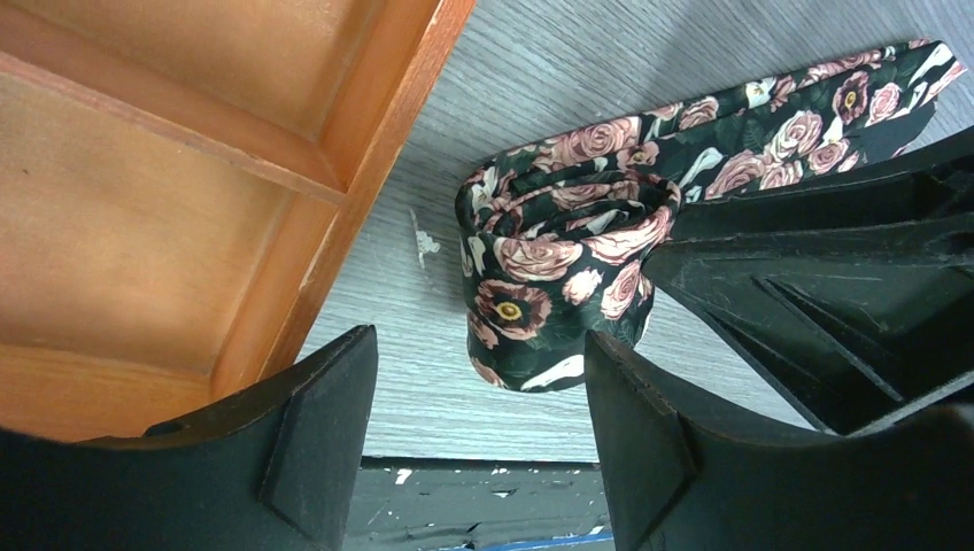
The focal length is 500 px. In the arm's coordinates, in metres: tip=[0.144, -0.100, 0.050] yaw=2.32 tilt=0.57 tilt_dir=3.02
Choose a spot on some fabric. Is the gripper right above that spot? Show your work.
Fabric: at (570, 206)
Going straight down, the gripper lands at: (458, 312)
Gap right in the picture: about 0.045 m
Gap up in the picture: about 0.026 m
Picture right, in the arm's axes = (cos(yaw), sin(yaw)) = (cos(2.32), sin(2.32)) = (-0.681, 0.732)
Picture up, in the arm's axes = (-sin(yaw), cos(yaw)) = (-0.732, -0.681)
Move = gap right * picture right + gap up * picture up = 0.045 * (-0.681, 0.732) + 0.026 * (-0.732, -0.681) = (-0.050, 0.015) m
New position = tip + move = (0.144, -0.100) + (-0.050, 0.015) = (0.094, -0.085) m
Length of the move = sqrt((-0.050)^2 + 0.015^2) = 0.052 m
Lined up (within 0.02 m)? 0.052 >= 0.02, so no
